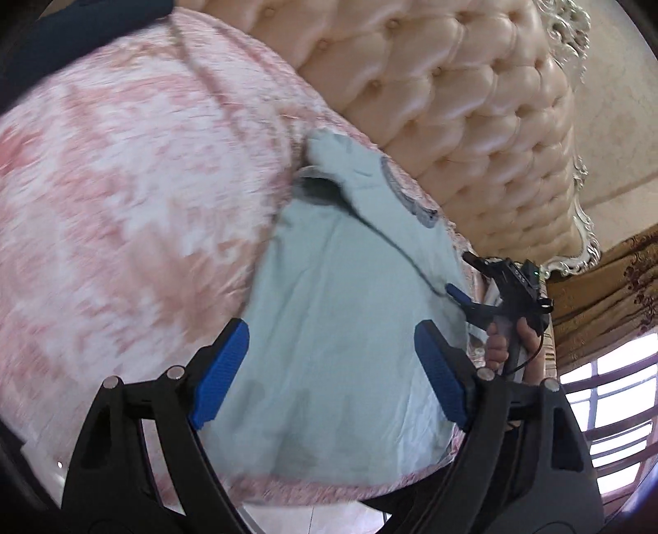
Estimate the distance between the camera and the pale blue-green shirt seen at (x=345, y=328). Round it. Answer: approx. 24cm
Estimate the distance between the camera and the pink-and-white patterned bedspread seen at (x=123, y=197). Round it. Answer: approx. 12cm
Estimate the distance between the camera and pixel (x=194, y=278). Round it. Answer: approx. 16cm
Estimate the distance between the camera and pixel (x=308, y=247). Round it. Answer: approx. 24cm
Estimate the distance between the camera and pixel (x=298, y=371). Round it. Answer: approx. 19cm
